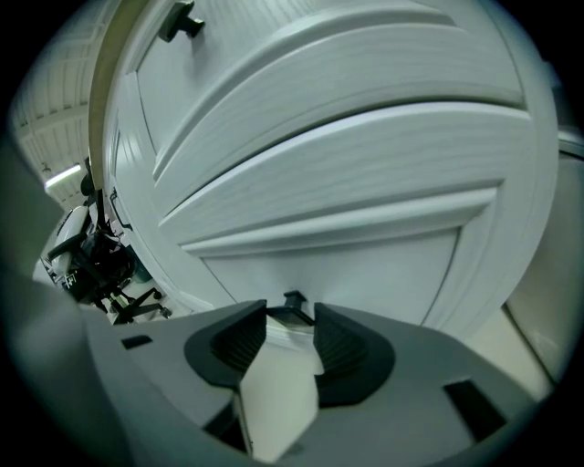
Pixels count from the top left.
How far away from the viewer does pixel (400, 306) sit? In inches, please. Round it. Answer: 3 inches
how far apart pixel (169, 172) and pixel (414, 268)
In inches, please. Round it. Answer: 7 inches
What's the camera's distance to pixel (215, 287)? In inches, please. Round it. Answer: 6 inches
